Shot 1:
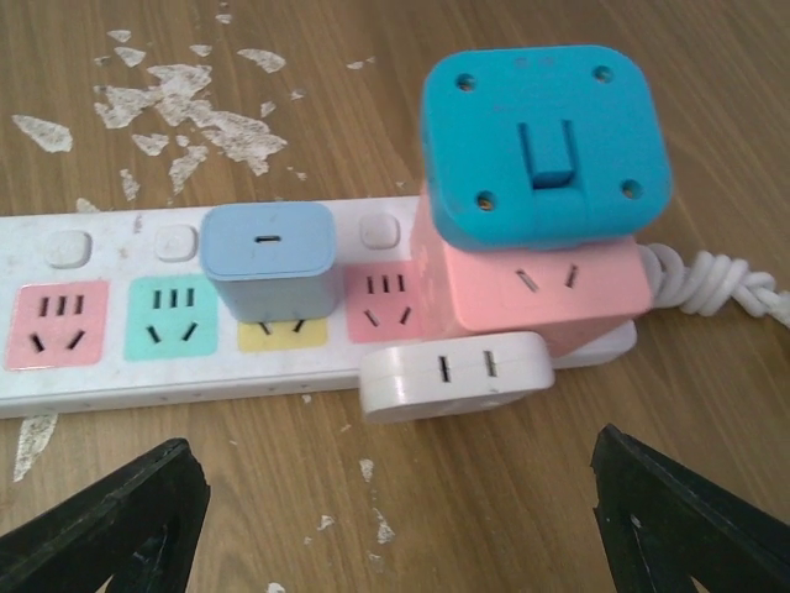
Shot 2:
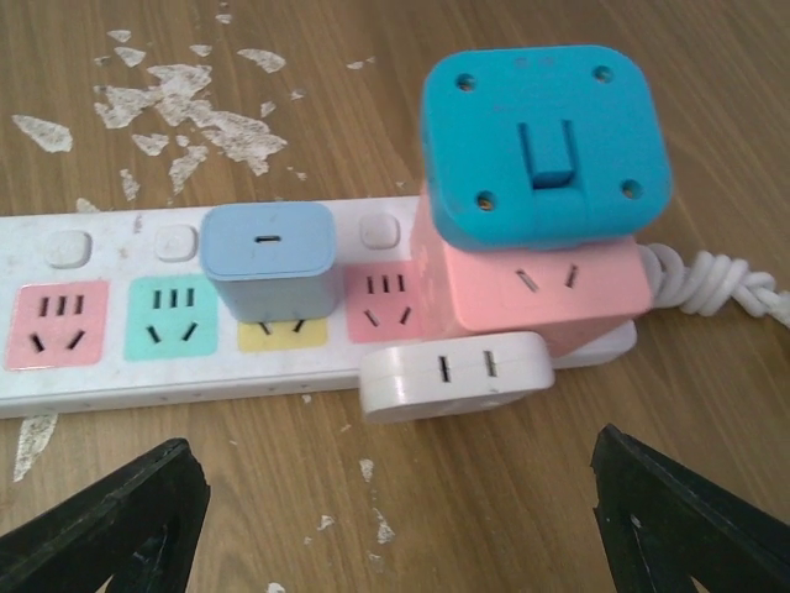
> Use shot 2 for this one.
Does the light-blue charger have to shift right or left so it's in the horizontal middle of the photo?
Left
